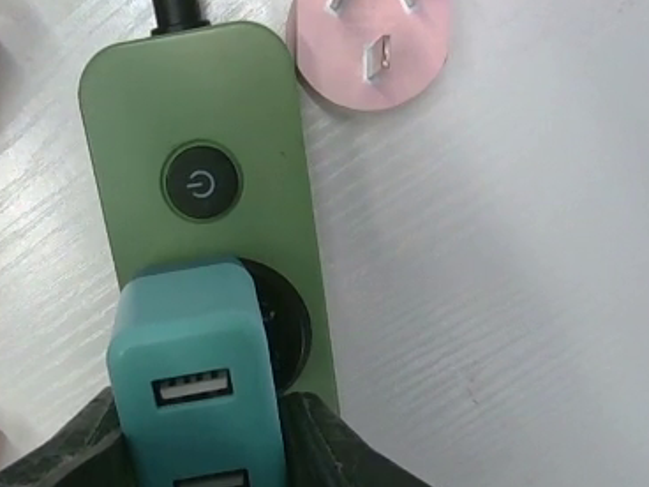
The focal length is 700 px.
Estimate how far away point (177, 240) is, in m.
0.150
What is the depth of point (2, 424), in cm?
19.8
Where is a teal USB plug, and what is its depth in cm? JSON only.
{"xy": [189, 353], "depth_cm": 10.8}
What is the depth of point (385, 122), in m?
0.166
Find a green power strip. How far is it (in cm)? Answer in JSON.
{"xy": [189, 113], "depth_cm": 14.1}
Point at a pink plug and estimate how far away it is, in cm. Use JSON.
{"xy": [371, 16], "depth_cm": 14.3}
